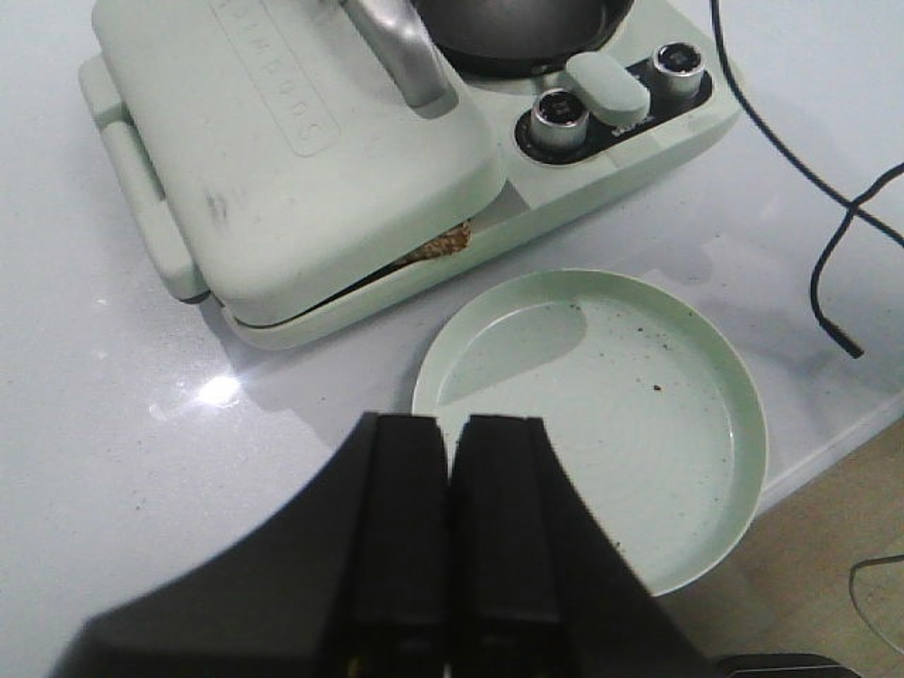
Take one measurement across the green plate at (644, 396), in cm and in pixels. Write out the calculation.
Actual size ≈ 18.3 cm
Edges: (466, 305), (754, 508)
Size in the image = sqrt((754 - 466)^2 + (508 - 305)^2) = 352 px
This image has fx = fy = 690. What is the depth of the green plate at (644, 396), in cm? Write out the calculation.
Depth = focal length * actual size / size in the image = 690 * 18.3 / 352 = 35.9 cm
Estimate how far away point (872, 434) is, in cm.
38.0
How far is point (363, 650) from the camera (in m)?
0.07
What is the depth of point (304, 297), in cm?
34.3
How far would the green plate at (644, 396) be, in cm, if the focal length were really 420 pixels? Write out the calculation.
Depth = focal length * actual size / size in the image = 420 * 18.3 / 352 = 21.8 cm
